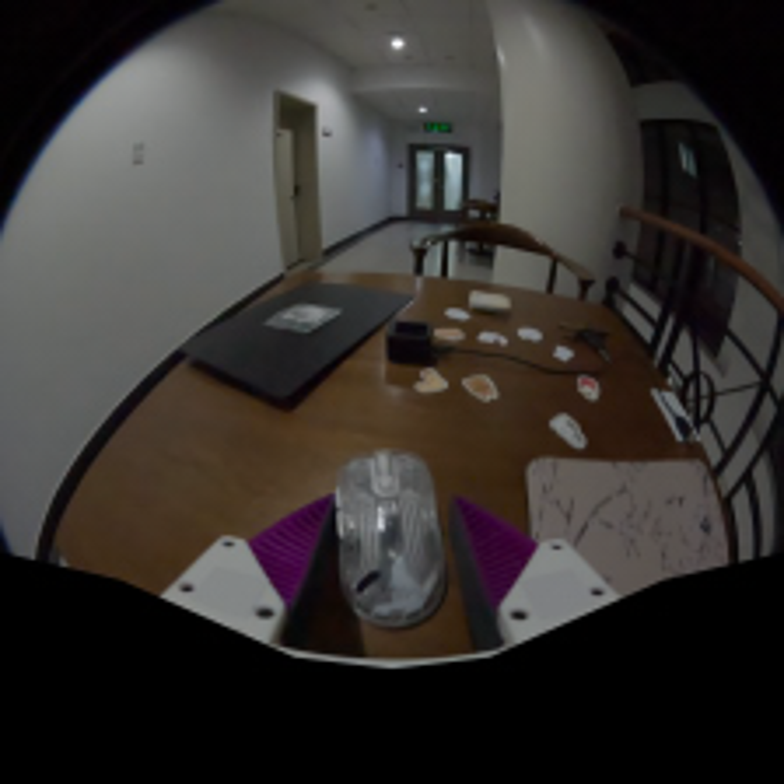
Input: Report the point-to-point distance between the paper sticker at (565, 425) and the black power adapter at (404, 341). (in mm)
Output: 194
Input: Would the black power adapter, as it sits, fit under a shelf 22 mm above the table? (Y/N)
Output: N
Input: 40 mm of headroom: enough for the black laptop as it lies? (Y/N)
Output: Y
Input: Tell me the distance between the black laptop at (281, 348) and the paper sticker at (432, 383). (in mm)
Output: 186
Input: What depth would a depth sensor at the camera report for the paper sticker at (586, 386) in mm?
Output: 317
